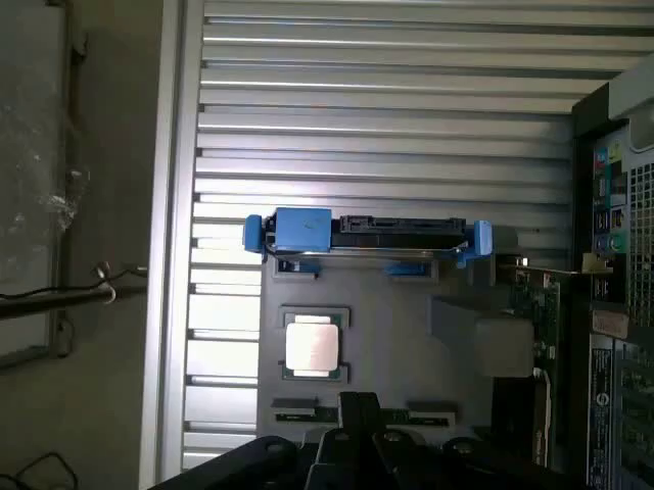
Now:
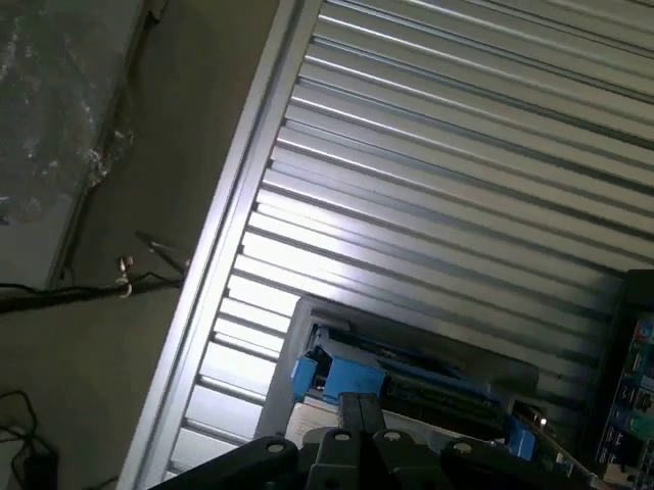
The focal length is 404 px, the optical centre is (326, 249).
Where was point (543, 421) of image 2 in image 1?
[524, 260]
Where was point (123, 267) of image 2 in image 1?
[102, 275]
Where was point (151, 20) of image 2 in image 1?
[77, 57]
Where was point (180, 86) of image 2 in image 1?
[123, 112]
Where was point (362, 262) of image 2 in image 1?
[315, 176]
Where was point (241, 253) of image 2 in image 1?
[196, 202]
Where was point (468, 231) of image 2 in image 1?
[408, 116]
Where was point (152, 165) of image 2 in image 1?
[118, 196]
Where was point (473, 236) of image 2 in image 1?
[415, 120]
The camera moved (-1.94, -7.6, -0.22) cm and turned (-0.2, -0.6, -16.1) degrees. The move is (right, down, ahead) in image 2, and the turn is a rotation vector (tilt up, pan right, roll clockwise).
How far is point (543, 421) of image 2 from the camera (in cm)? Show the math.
Same point in image 1: (524, 260)
Lens distortion: small
With the camera's turn undone = (524, 260) rotated by (0.2, 0.6, 16.1) degrees = (518, 314)
Parallax in y = 314 − 421 = -107 px
Pixels from centre = 314 − 249 = 65 px
Depth = (focal length × move down − pixels from centre × move ahead) / parallax = (404 × (-7.6) − 65 × (-0.22)) / (-107) = (-3070.4 − (-14.3)) / (-107) = -3056.1 / (-107) = 28.6 cm
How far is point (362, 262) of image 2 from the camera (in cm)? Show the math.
Same point in image 1: (315, 176)
Lens distortion: small
With the camera's turn undone = (315, 176) rotated by (0.2, 0.6, 16.1) degrees = (340, 175)
Parallax in y = 175 − 262 = -87 px
Pixels from centre = 175 − 249 = -74 px
Depth = (focal length × move down − pixels from centre × move ahead) / parallax = (404 × (-7.6) − (-74) × (-0.22)) / (-87) = (-3070.4 − 16.28) / (-87) = -3086.68 / (-87) = 35.5 cm
